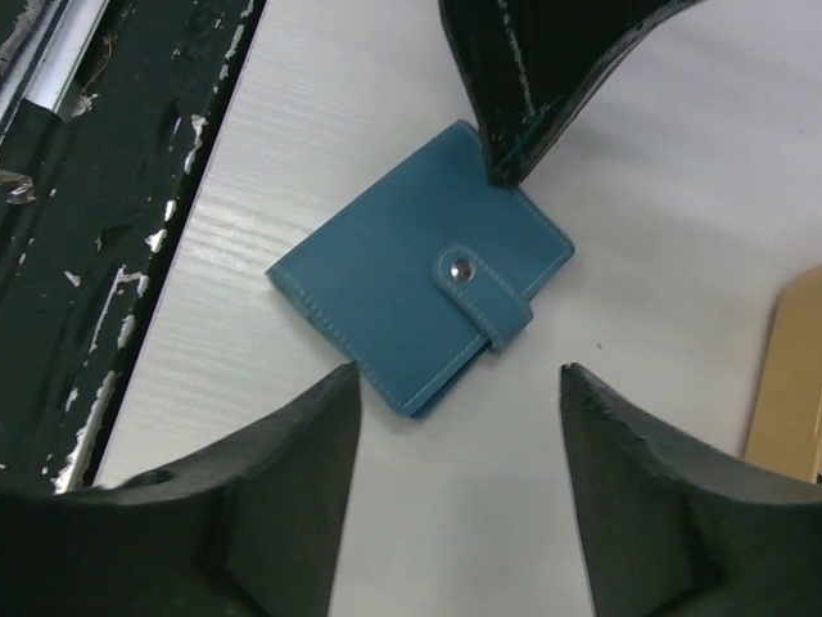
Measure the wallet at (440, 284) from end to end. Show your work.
Actual size ≈ 7.9 cm
Edges: (362, 194), (499, 352)
Apparent size = √((499 − 362)² + (352 − 194)²) = 209 px
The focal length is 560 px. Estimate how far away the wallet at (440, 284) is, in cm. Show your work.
Depth = focal length × actual size ÷ apparent size = 560 × 7.9 ÷ 209 = 21.2 cm
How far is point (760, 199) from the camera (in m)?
0.287
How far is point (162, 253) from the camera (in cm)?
19.8
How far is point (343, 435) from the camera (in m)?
0.124
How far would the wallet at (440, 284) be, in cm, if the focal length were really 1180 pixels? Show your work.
Depth = focal length × actual size ÷ apparent size = 1180 × 7.9 ÷ 209 = 44.6 cm
